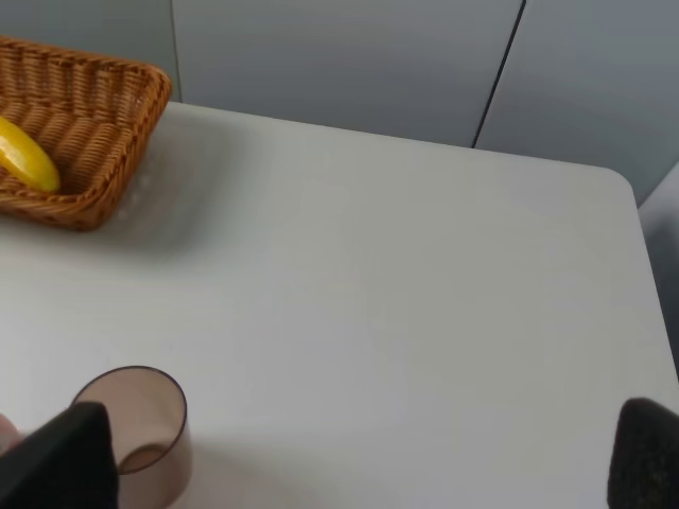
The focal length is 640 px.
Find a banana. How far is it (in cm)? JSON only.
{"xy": [24, 159], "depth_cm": 55.5}
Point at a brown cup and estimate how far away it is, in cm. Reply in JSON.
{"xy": [142, 398], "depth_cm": 42.6}
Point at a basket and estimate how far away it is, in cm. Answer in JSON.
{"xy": [90, 108], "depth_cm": 64.4}
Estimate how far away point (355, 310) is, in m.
0.556
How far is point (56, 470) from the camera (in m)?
0.096
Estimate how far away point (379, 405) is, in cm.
50.5
